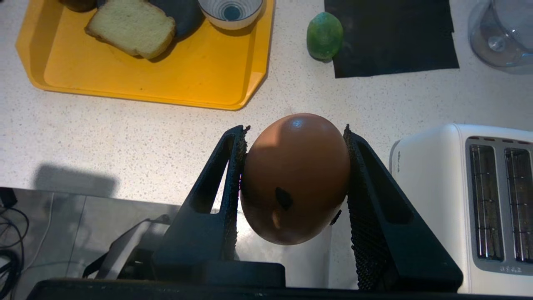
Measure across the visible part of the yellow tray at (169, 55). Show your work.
Physical size ≈ 41.7 cm
Edges: (19, 55), (268, 55)
Apparent size = 268 - 19 = 249 px
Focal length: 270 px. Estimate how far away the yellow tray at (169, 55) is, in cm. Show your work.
Depth = focal length * physical size / apparent size = 270 * 41.7 / 249 = 45.2 cm
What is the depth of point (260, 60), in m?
0.455
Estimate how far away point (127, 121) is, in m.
0.452
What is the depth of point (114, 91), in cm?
46.0
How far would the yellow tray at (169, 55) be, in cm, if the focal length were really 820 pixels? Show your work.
Depth = focal length * physical size / apparent size = 820 * 41.7 / 249 = 137.3 cm
